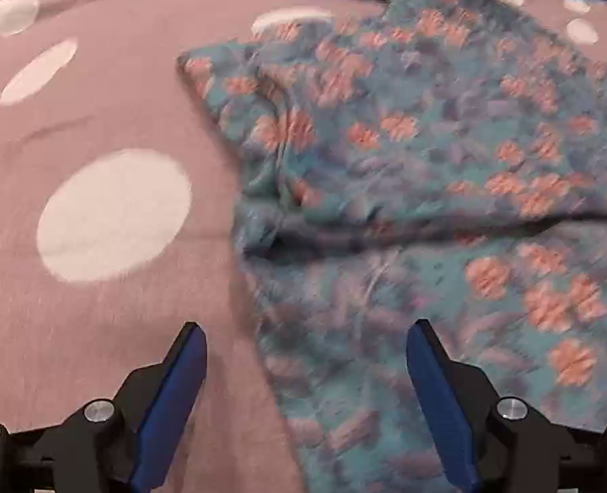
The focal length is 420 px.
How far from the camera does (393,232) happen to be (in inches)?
6.08

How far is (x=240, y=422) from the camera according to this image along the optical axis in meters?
0.115

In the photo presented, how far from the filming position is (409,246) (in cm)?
15.2

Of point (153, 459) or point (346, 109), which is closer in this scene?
point (153, 459)

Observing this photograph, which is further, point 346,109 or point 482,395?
point 346,109

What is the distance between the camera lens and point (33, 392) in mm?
112

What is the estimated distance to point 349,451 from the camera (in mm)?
107

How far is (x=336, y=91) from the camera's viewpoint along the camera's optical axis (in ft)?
0.691

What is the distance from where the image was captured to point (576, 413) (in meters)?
0.116

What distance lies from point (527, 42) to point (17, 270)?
417mm

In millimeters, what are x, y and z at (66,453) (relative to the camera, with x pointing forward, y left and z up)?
(61, 44, -39)

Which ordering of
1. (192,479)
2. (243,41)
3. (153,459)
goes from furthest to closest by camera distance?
(243,41) → (192,479) → (153,459)

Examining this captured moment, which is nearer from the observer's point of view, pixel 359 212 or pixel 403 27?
pixel 359 212

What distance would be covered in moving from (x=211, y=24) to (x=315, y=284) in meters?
0.223

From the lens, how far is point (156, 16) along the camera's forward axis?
270 mm

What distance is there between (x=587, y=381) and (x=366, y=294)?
9.3cm

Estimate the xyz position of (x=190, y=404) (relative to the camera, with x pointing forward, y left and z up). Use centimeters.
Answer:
(9.9, 2.9, -4.1)

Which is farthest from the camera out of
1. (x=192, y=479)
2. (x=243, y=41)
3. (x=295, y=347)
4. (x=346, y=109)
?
(x=243, y=41)

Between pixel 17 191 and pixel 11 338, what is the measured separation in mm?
80

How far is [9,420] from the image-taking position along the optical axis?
0.345 ft

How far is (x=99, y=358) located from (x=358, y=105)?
0.171 metres

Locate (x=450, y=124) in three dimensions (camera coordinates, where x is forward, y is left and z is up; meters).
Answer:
(0.212, -0.081, 0.067)

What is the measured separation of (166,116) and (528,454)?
0.204 m
